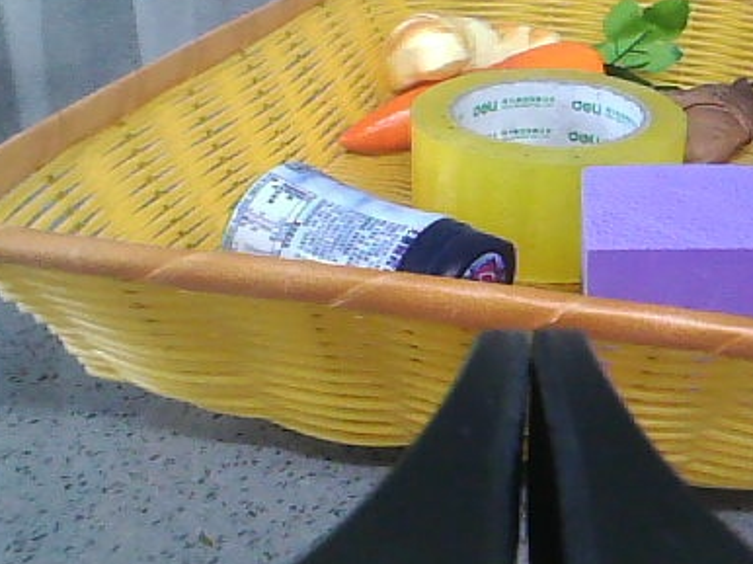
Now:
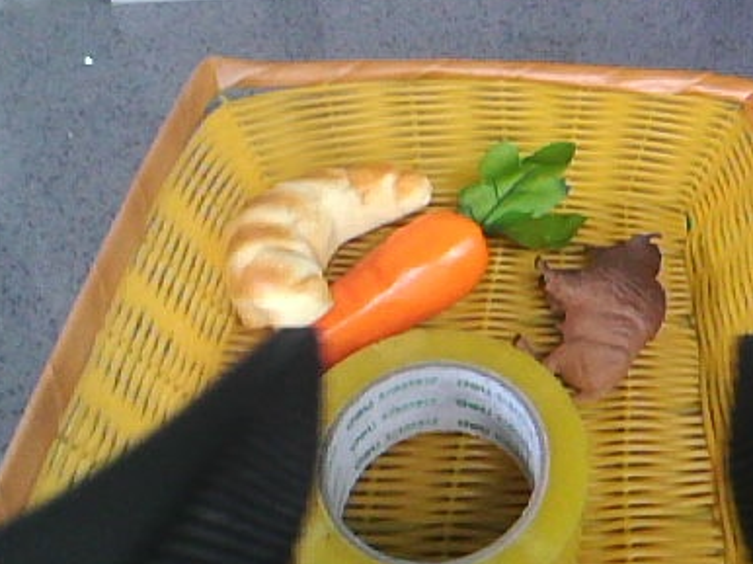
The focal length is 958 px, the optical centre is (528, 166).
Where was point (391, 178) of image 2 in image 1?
[526, 28]
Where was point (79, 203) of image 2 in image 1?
hidden
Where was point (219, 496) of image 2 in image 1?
on the gripper
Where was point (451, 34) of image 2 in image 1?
hidden
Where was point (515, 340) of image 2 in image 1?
hidden
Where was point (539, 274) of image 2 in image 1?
hidden
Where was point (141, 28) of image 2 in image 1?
hidden
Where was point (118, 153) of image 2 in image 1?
hidden
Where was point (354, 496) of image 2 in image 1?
hidden
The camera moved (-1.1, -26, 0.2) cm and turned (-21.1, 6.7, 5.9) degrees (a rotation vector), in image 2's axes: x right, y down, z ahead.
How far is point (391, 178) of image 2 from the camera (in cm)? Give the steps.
Same point in image 1: (526, 28)
Lens distortion: small
With the camera's turn undone = (526, 28) rotated by (21.1, -6.7, -5.9) degrees = (368, -367)
Disparity in y = -367 - 178 = -545 px
Pixels from centre = -367 - 166 = -533 px
Depth = (focal length * move down - pixels from centre * move ahead) / disparity = (958 * (-26) - (-533) * 0.2) / (-545) = (-24908 - (-106.6)) / (-545) = -24801.4 / (-545) = 45.5 cm
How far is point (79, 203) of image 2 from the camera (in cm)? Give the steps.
Same point in image 1: hidden, so can't triangulate
Depth ~ 50.0 cm
